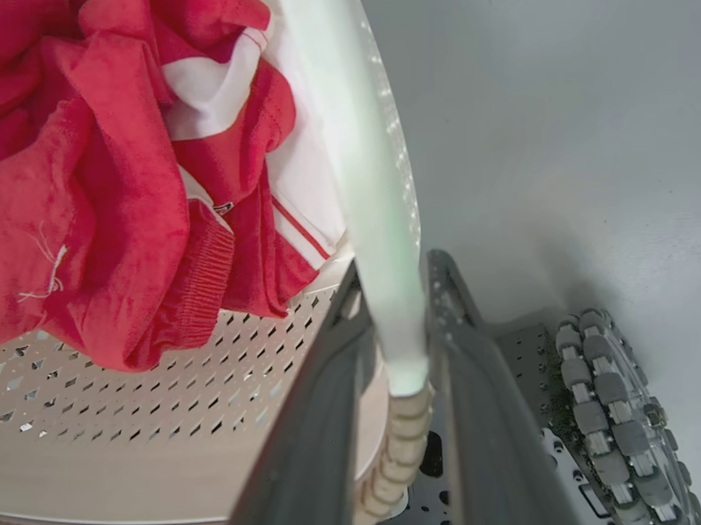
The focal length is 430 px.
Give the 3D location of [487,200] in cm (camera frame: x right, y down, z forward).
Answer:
(13.1, -6.0, 40.6)

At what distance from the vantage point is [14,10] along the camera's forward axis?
0.628 ft

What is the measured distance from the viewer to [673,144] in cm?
32.8

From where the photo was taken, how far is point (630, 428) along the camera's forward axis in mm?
268

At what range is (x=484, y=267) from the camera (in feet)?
1.42

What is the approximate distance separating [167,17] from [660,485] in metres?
0.37

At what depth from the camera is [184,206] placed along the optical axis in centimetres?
20.6

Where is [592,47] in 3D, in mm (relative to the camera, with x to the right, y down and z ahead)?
(194, -173, 320)

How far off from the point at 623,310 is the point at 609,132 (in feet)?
0.58

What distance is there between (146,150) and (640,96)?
36.0 centimetres

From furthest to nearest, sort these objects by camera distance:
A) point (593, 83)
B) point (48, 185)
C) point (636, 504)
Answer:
point (593, 83) > point (636, 504) > point (48, 185)

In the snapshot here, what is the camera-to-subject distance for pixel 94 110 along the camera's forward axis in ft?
0.63

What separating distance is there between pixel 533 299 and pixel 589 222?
0.10 metres

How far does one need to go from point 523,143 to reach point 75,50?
0.33 meters

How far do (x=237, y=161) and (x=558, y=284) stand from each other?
0.33 meters

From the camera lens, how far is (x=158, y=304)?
21.4 centimetres

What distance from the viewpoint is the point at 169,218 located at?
0.20 metres

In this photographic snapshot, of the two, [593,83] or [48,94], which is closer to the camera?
[48,94]

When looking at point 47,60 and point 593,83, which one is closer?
point 47,60

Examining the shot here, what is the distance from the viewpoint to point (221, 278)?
233mm

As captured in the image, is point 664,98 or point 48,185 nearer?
point 48,185

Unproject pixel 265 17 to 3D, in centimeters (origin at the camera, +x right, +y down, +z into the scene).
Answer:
(-4.2, -12.1, 20.9)

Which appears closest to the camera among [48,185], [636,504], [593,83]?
[48,185]
